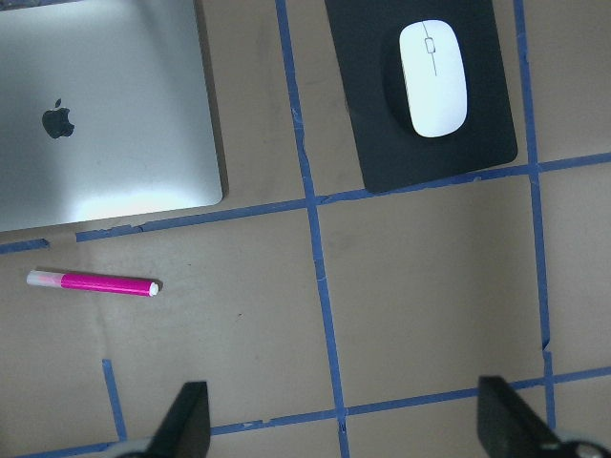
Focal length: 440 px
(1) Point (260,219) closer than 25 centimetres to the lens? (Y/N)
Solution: N
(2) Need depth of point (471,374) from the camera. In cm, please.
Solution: ~49.8 centimetres
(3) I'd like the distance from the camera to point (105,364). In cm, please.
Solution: ~48.1 centimetres
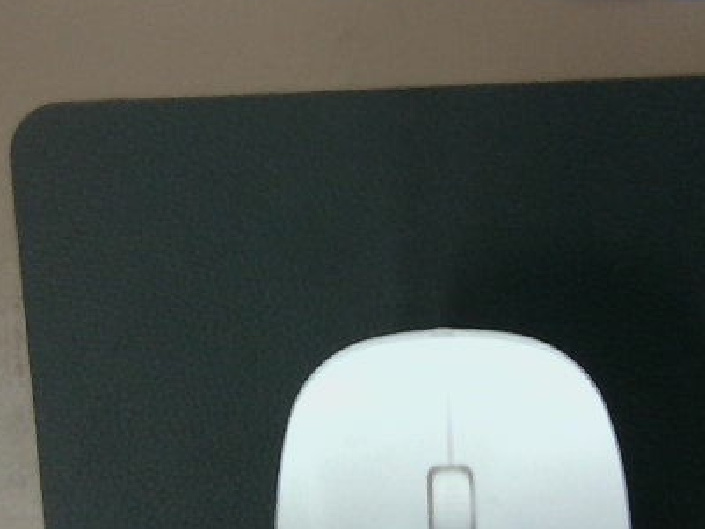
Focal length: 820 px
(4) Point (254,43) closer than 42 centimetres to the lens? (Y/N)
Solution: Y
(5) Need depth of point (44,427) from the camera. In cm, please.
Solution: ~18.3 centimetres
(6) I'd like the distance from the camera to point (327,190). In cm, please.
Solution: ~17.8 centimetres
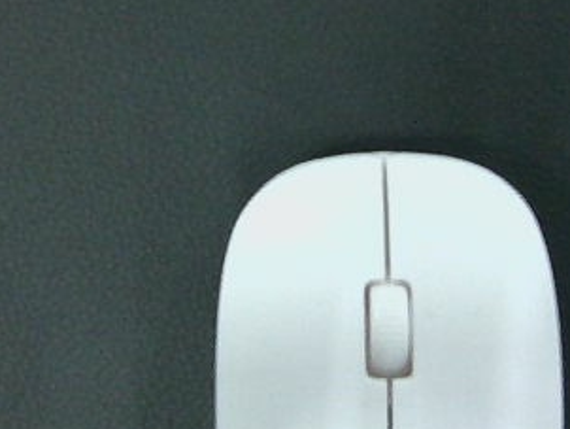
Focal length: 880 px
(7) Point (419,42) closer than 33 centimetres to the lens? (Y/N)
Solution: Y
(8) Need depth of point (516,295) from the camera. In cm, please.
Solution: ~14.3 centimetres
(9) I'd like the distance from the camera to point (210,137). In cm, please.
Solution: ~15.9 centimetres
